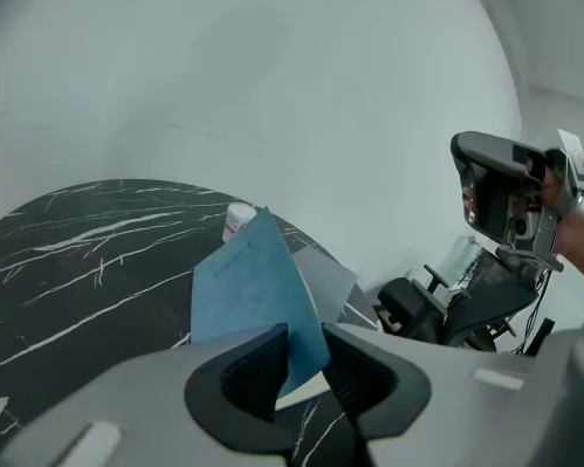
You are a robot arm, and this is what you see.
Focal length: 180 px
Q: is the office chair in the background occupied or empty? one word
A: Empty
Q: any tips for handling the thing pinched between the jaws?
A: Keep a steady, gentle grip on it so the thin pages don't crease or slip out.
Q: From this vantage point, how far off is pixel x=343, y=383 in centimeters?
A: About 7.8 centimetres.
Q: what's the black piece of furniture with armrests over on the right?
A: It's an office chair.
